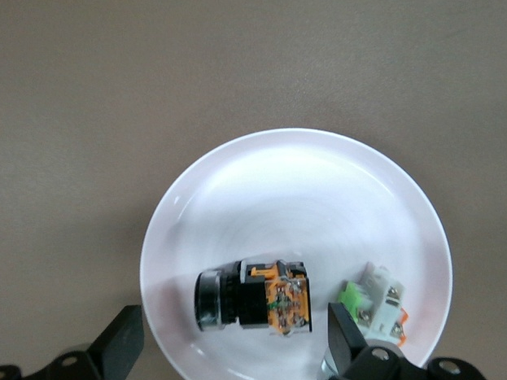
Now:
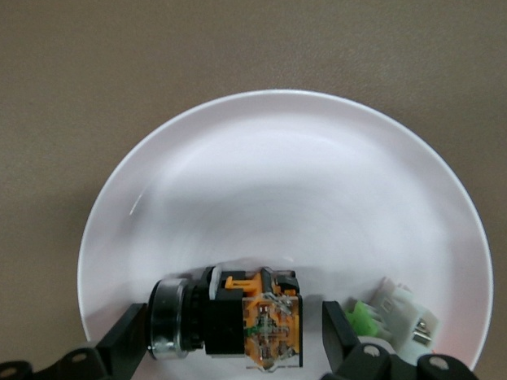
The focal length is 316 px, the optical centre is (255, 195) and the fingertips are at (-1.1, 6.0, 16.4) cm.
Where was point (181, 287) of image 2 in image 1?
[218, 277]
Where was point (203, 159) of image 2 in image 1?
[228, 181]
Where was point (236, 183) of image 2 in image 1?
[254, 197]
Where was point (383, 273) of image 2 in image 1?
[367, 259]
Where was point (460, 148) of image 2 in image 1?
[423, 162]
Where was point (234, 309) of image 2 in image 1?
[259, 290]
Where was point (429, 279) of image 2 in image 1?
[401, 261]
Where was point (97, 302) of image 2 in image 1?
[153, 290]
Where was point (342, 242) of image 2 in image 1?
[336, 236]
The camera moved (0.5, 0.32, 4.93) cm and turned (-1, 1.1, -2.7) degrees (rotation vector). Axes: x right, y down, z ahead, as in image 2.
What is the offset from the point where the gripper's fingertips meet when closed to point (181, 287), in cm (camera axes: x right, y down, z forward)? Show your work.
In image 1: (218, 277)
Lens distortion: small
Without the rotation = (218, 277) rotated by (1, -1.1, 2.7) degrees = (208, 269)
Parallax in x = 208 - 181 = 27 px
Pixels from centre = 208 - 255 = -47 px
Depth = (focal length · move right - pixels from centre · move ahead) / parallax = (316 · 0.5 - (-47) · 4.93) / 27 = (158 - (-231.71)) / 27 = 389.71 / 27 = 14.4 cm
Right of the camera = (x - centre x) · depth / focal length = (181 - 255) · 14.4 / 316 = -3.4 cm
Down from the camera = (y - centre y) · depth / focal length = (287 - 195) · 14.4 / 316 = 4.2 cm
From the fingertips = (right, down, depth) - fingertips = (-3.4, 4.2, 14.4) - (-1.1, 6.0, 16.4) = (-2.3, -1.8, -2.0) cm
Is that point where the fingertips would close? no
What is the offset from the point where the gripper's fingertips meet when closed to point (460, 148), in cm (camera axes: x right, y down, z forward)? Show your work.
In image 1: (423, 162)
Lens distortion: small
Without the rotation = (423, 162) rotated by (1, -1.1, 2.7) degrees = (417, 165)
Parallax in x = 417 - 460 = -43 px
Pixels from centre = 417 - 255 = 162 px
Depth = (focal length · move right - pixels from centre · move ahead) / parallax = (316 · 0.5 - 162 · 4.93) / (-43) = (158 - 798.66) / (-43) = -640.66 / (-43) = 14.9 cm
Right of the camera = (x - centre x) · depth / focal length = (460 - 255) · 14.9 / 316 = 9.7 cm
Down from the camera = (y - centre y) · depth / focal length = (148 - 195) · 14.9 / 316 = -2.2 cm
From the fingertips = (right, down, depth) - fingertips = (9.7, -2.2, 14.9) - (-1.1, 6.0, 16.4) = (10.8, -8.2, -1.5) cm
Is that point where the fingertips would close? no
